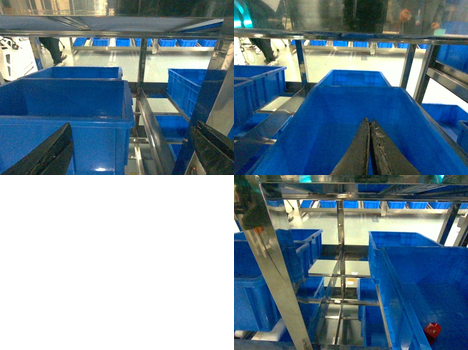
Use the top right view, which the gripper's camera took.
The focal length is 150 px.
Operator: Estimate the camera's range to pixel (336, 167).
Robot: Its depth is about 0.06 meters.
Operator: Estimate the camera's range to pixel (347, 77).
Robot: Its depth is about 0.97 meters.
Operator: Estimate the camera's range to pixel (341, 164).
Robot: Its depth is about 0.06 meters.
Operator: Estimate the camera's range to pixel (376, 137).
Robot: Its depth is about 0.08 meters.
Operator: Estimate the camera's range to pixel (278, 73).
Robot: Its depth is about 0.89 meters.
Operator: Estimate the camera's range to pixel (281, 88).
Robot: Its depth is about 0.96 meters.
